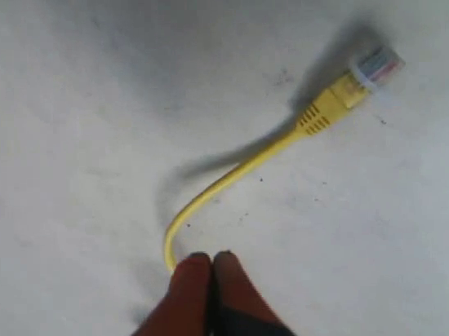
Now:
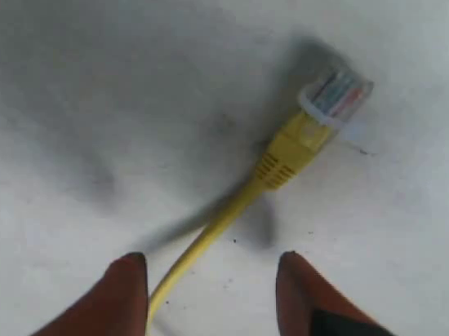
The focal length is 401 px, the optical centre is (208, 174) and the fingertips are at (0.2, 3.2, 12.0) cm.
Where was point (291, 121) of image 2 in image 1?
[337, 80]
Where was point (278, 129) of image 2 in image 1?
[325, 86]
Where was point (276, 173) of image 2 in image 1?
[314, 122]
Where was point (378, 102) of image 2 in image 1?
[405, 80]
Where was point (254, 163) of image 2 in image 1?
[296, 114]
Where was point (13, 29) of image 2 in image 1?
out of view
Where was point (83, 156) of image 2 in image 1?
[163, 85]
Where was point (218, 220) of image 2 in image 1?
[249, 160]
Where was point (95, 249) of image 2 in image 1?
[143, 166]
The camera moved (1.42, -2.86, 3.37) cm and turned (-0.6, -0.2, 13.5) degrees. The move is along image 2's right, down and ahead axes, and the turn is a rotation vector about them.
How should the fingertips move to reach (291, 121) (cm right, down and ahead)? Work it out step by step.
In image 1: (337, 80)
Lens distortion: small
Corrected for the turn = (337, 80) rotated by (0.6, 0.2, -13.5) degrees = (313, 48)
Disparity in y = 48 - 121 = -73 px
Pixels from centre = 48 - 174 = -126 px
Depth = (focal length · move down - pixels from centre · move ahead) / disparity = (401 · (-2.86) - (-126) · 3.37) / (-73) = (-1146.86 - (-424.62)) / (-73) = -722.24 / (-73) = 9.9 cm
Right of the camera = (x - centre x) · depth / focal length = (291 - 208) · 9.9 / 401 = 2.0 cm
Down from the camera = (y - centre y) · depth / focal length = (121 - 174) · 9.9 / 401 = -1.3 cm
Offset = (right, down, depth) - fingertips = (2.0, -1.3, 9.9) - (0.2, 3.2, 12.0) = (1.8, -4.5, -2.1) cm
Would closing now pinch that exact spot? no
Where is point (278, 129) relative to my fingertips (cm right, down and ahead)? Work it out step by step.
In image 1: (325, 86)
Lens distortion: small
Corrected for the turn = (325, 86) rotated by (0.6, 0.2, -13.5) degrees = (302, 56)
Disparity in y = 56 - 129 = -73 px
Pixels from centre = 56 - 174 = -118 px
Depth = (focal length · move down - pixels from centre · move ahead) / disparity = (401 · (-2.86) - (-118) · 3.37) / (-73) = (-1146.86 - (-397.66)) / (-73) = -749.2 / (-73) = 10.3 cm
Right of the camera = (x - centre x) · depth / focal length = (278 - 208) · 10.3 / 401 = 1.8 cm
Down from the camera = (y - centre y) · depth / focal length = (129 - 174) · 10.3 / 401 = -1.2 cm
Offset = (right, down, depth) - fingertips = (1.8, -1.2, 10.3) - (0.2, 3.2, 12.0) = (1.6, -4.4, -1.7) cm
Would closing now pinch that exact spot? no
